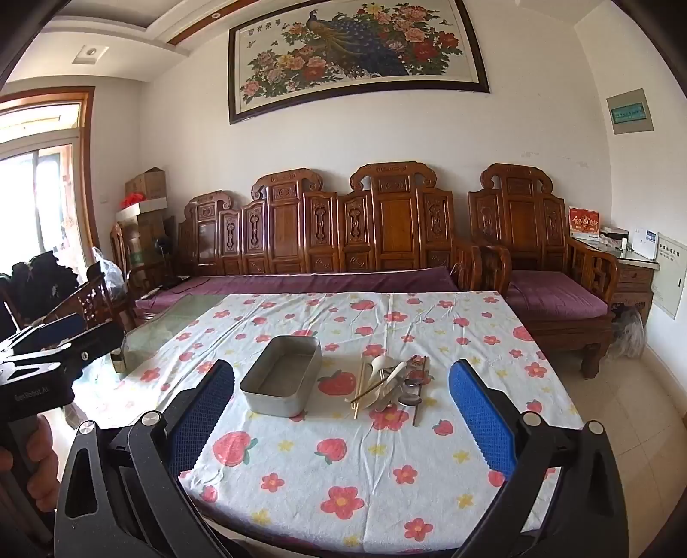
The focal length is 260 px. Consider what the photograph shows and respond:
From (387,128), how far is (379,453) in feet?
5.345

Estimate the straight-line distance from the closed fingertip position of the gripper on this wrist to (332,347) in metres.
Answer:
0.537

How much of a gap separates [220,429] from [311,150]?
63.86 inches

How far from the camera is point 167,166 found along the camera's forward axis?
5.932 feet

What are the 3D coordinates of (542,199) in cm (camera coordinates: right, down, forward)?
(124.0, -55.9, 121.9)

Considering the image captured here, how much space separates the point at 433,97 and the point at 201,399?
1795 millimetres

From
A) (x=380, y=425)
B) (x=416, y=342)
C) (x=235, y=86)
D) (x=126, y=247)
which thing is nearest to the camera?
(x=380, y=425)

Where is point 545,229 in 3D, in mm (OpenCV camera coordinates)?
(1251, -369, 1244)

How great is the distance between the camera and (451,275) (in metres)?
1.330

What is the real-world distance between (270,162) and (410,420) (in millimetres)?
1752

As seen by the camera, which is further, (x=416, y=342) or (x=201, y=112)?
(x=201, y=112)

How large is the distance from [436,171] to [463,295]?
93.4 cm

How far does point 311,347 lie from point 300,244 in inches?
44.90

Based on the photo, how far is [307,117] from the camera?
146.3 cm

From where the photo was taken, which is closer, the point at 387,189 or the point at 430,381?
the point at 430,381

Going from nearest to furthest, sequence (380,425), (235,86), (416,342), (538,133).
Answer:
(380,425), (416,342), (538,133), (235,86)

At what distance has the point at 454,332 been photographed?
0.651 metres

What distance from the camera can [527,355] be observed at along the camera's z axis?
1.639 feet

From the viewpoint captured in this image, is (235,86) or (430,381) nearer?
(430,381)

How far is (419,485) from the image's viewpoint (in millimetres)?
284

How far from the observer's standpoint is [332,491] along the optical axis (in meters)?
0.293

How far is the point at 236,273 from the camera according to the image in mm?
1805

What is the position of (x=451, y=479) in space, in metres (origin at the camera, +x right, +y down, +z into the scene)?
(0.157, 0.270, 0.282)

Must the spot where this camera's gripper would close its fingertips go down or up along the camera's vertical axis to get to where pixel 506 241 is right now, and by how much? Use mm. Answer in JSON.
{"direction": "up", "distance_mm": 325}

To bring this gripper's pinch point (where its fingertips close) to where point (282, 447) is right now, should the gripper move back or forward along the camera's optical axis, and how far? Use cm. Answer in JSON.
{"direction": "forward", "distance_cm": 24.3}

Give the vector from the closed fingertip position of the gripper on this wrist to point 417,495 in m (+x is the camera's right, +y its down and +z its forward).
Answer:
(0.102, 0.245, 0.140)

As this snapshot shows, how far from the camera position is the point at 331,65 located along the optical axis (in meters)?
1.268
